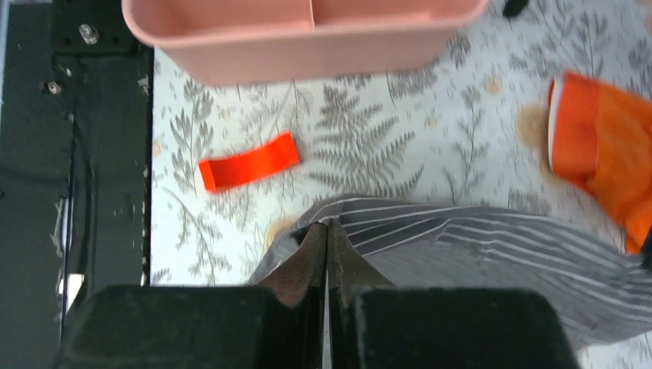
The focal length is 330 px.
<question>am i right that pixel (271, 52) is further from camera than pixel (621, 85)
Return JSON.</question>
<answer>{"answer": false}</answer>
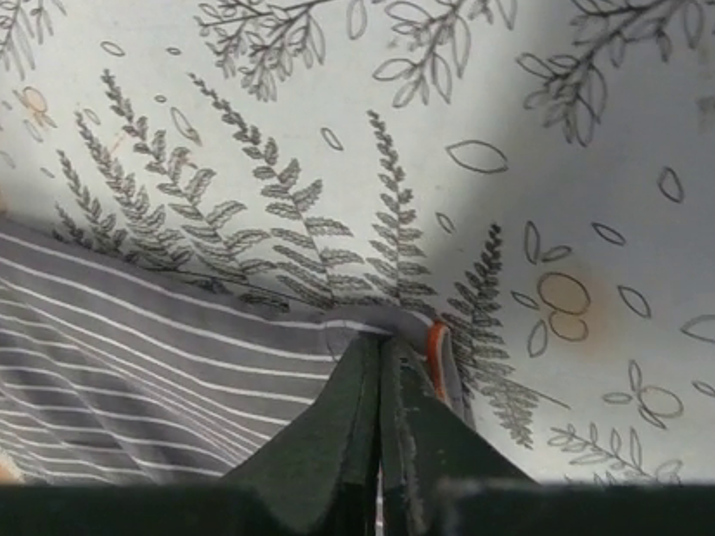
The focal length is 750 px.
<question>am i right that pixel (336, 104) is further from camera than pixel (220, 182)
Return JSON.</question>
<answer>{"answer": false}</answer>
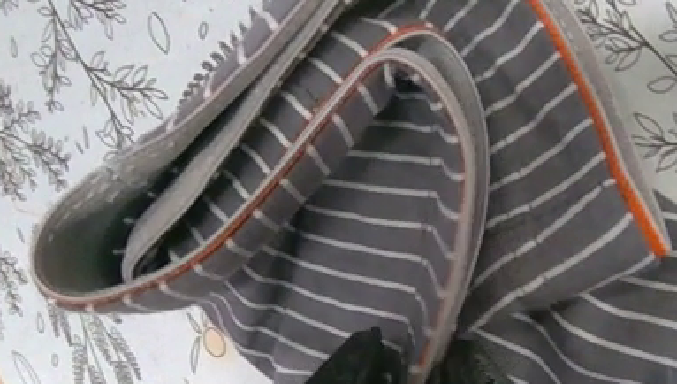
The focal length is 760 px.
<question>am i right that pixel (449, 68) is further from camera than pixel (48, 89)
Return JSON.</question>
<answer>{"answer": false}</answer>
